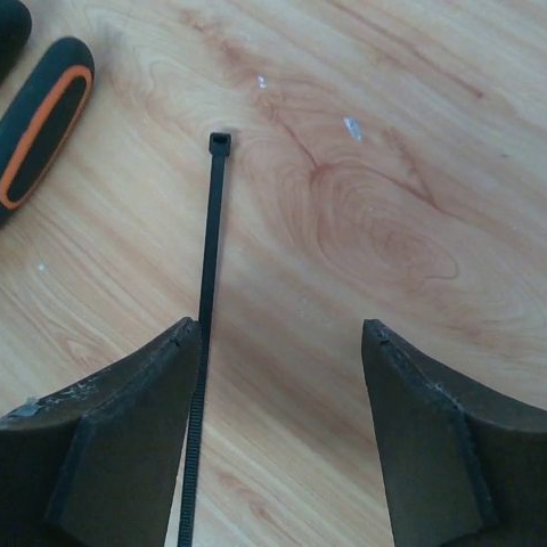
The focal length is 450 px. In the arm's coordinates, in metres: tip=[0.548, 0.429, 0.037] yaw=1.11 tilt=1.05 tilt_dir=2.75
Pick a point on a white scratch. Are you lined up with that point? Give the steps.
White scratch: pixel (350, 122)
Spot straight below the gripper: (267, 330)
Error right in the image ~ 0.030 m
Error up in the image ~ 0.076 m
Image right, in the arm's axes = (cos(yaw), sin(yaw)) = (cos(1.11), sin(1.11)) = (0.445, 0.896)
Image up, in the arm's axes = (-sin(yaw), cos(yaw)) = (-0.896, 0.445)
Move = error right * image right + error up * image up = 0.030 * (0.445, 0.896) + 0.076 * (-0.896, 0.445) = (-0.055, 0.061) m
New position = tip + move = (0.548, 0.429) + (-0.055, 0.061) = (0.493, 0.490) m
Distance to move = sqrt((-0.055)**2 + 0.061**2) = 0.082 m
Lined up (within 0.02 m)? 0.082 >= 0.02, so no
